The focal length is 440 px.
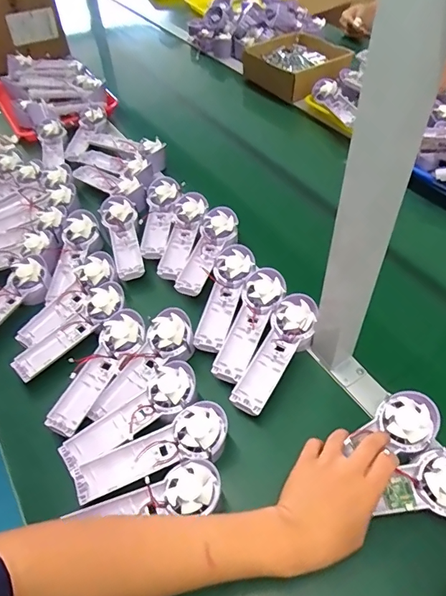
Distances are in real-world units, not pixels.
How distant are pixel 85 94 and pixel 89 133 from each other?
0.15 metres

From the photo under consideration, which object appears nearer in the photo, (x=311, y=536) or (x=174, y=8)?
(x=311, y=536)

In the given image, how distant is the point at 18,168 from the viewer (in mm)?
841

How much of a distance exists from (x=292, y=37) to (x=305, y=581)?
4.031 ft

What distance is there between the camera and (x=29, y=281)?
0.66 meters

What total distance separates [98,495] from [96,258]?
339 millimetres

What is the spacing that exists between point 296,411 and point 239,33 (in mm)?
1076

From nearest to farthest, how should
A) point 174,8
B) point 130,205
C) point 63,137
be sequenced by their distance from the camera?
point 130,205 → point 63,137 → point 174,8

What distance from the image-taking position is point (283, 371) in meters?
0.56

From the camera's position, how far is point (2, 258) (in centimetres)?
69.8

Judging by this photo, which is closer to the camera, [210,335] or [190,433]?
[190,433]

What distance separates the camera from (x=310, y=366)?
0.60 meters

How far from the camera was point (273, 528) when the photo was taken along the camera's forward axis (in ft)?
1.31

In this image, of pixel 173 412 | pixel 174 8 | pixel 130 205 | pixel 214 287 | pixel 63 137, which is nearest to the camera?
pixel 173 412

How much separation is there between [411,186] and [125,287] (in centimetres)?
55.2

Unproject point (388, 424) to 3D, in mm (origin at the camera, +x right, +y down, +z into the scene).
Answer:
(186, 141, 492)

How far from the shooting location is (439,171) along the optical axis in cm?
78.3

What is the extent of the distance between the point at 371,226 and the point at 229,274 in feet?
0.87

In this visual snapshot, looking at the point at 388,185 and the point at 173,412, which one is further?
the point at 173,412

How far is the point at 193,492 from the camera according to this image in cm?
44.7

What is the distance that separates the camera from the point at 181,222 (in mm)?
751

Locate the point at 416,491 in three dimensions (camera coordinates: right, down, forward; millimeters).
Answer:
(200, 200, 453)

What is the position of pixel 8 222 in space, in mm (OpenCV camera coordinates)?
(-372, -130, 762)
